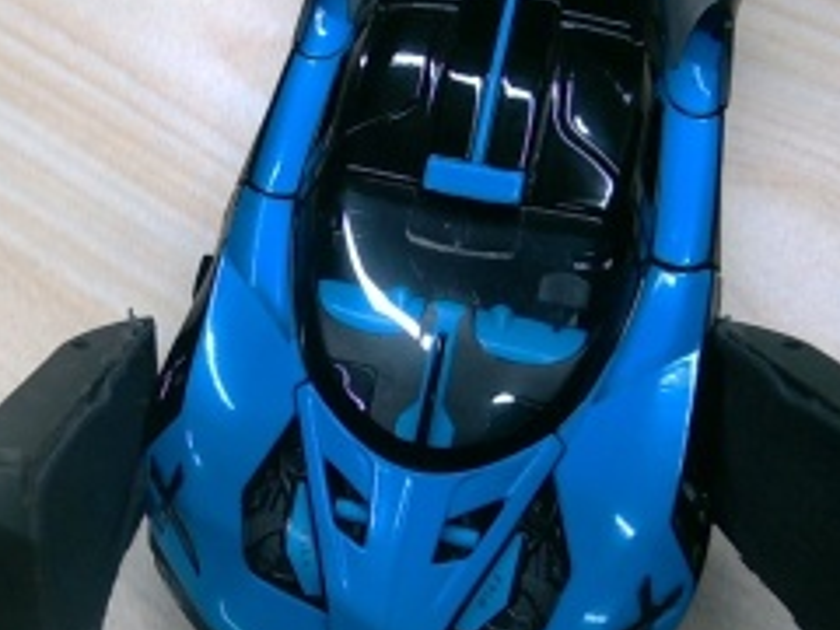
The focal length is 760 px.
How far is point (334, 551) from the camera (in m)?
0.077
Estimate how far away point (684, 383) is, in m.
0.081
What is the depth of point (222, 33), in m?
0.144
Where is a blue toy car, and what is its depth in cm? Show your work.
Location: (428, 502)
Edge pixels: (197, 281), (706, 326)
Size in pixels = √((706 − 197)² + (326 − 281)²) = 511 px
Real size ≈ 5.7 cm
Depth = focal length × real size ÷ size in pixels = 760 × 5.7 ÷ 511 = 8.5 cm
